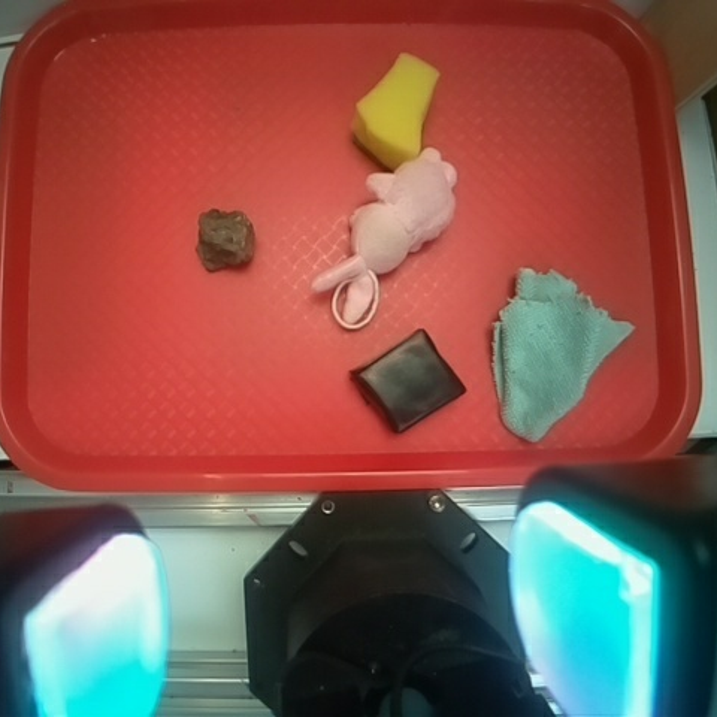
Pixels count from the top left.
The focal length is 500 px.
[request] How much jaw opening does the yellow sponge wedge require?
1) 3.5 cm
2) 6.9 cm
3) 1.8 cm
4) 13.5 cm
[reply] 1
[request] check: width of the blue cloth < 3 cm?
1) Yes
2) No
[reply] 2
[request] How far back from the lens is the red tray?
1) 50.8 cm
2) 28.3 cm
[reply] 2
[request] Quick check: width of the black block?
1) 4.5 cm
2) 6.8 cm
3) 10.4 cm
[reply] 1
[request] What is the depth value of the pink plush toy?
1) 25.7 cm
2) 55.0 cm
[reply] 1
